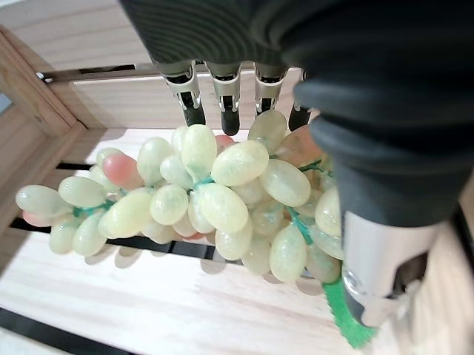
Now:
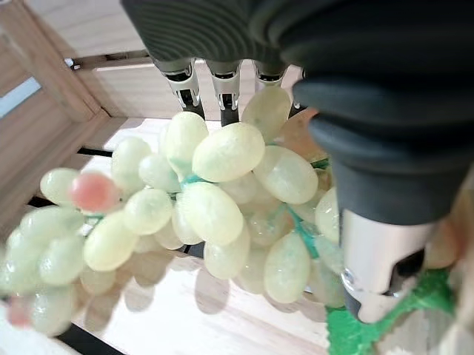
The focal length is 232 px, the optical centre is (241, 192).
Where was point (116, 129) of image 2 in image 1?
[96, 141]
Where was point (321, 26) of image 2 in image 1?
on the gripper
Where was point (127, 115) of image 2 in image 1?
[106, 126]
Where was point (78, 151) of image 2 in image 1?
[57, 167]
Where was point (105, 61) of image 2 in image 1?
[81, 74]
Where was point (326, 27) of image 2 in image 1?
on the gripper
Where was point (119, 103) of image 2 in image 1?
[97, 116]
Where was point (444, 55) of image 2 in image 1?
on the gripper
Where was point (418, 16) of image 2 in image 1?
on the gripper
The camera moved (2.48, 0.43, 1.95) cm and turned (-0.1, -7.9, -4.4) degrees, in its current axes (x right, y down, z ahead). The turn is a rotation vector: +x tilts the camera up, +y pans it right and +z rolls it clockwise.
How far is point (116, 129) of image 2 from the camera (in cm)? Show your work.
In image 1: (96, 141)
Lens distortion: small
Corrected for the turn = (96, 141) rotated by (0.1, 7.9, 4.4) degrees = (141, 135)
Parallax in x = 141 - 116 = 25 px
Pixels from centre = 141 - 241 = -100 px
Depth = (focal length * move right - pixels from centre * move ahead) / parallax = (232 * 2.48 - (-100) * 1.95) / 25 = (575.36 - (-195)) / 25 = 770.36 / 25 = 30.8 cm
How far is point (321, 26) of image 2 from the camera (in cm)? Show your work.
In image 1: it moves with the camera, so can't triangulate
Estimated depth ~ 4.5 cm
